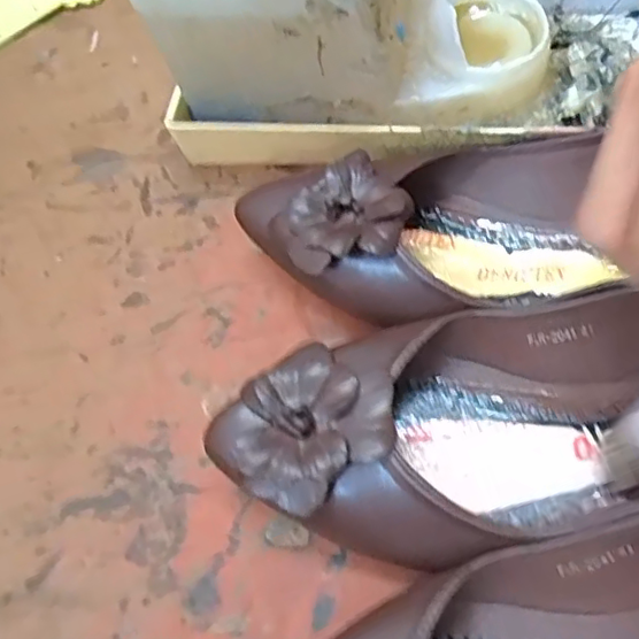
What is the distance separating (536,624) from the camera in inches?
10.40

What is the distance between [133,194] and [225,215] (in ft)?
0.19

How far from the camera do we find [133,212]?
0.40 m

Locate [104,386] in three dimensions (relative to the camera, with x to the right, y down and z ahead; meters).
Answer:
(-0.095, 0.026, 0.354)

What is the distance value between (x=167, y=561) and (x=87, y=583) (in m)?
0.03

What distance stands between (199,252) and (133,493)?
12.0 cm

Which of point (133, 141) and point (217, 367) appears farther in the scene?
point (133, 141)

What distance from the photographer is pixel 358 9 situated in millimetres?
286

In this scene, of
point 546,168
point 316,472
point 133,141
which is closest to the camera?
point 316,472

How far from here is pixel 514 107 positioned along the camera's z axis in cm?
35.1

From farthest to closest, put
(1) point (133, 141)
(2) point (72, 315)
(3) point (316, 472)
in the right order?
(1) point (133, 141) > (2) point (72, 315) > (3) point (316, 472)

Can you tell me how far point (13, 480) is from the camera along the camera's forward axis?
349mm

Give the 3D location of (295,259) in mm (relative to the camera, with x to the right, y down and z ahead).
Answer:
(-8, -30, 311)

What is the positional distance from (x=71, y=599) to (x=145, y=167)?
0.22 m

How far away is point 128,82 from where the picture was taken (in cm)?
44.0

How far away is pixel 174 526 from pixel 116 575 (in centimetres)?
2.7

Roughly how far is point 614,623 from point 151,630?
0.599 feet

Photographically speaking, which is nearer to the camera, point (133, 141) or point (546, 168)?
point (546, 168)

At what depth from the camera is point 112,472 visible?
0.34 m

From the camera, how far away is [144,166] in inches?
15.97

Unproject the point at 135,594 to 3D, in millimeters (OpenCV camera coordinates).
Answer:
(-68, 107, 315)

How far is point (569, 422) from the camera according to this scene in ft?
0.95
